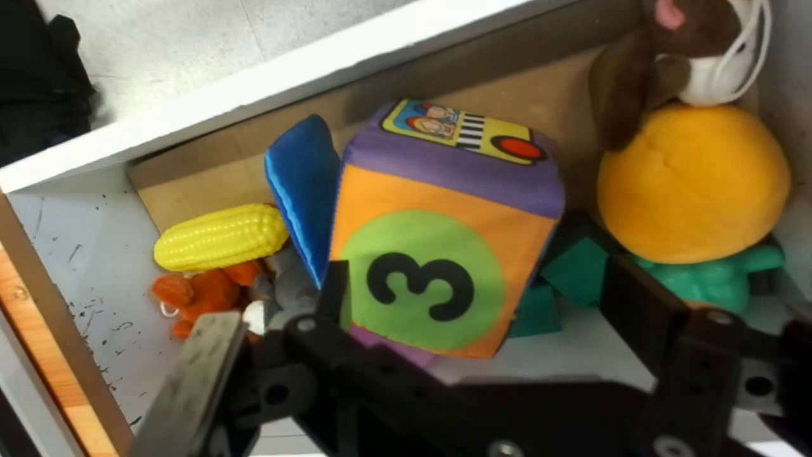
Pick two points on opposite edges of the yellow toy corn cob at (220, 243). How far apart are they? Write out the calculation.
True span ~ 3.2 cm
Edge pixels: (212, 212), (226, 267)
Span in pixels = sqrt((226 - 212)**2 + (267 - 212)**2) = 57 px
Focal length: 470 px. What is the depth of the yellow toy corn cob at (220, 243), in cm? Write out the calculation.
Depth = focal length * true span / span in pixels = 470 * 3.2 / 57 = 26.4 cm
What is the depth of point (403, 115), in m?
0.202
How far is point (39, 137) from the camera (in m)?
0.832
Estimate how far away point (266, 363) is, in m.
0.109
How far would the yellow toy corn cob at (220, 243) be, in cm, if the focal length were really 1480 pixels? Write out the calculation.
Depth = focal length * true span / span in pixels = 1480 * 3.2 / 57 = 83.1 cm
